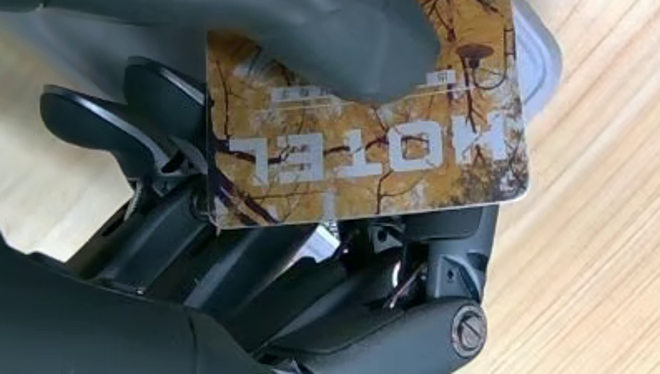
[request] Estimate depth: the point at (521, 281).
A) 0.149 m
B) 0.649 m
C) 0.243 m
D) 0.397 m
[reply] C) 0.243 m
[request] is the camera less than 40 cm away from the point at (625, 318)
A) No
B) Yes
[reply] B) Yes
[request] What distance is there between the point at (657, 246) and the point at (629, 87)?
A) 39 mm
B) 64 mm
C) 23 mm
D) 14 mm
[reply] B) 64 mm
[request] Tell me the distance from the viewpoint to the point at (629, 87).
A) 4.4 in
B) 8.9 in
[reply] B) 8.9 in
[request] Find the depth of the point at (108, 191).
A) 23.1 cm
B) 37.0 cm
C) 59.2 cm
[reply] A) 23.1 cm
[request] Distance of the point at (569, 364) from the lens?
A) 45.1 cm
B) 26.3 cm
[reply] B) 26.3 cm
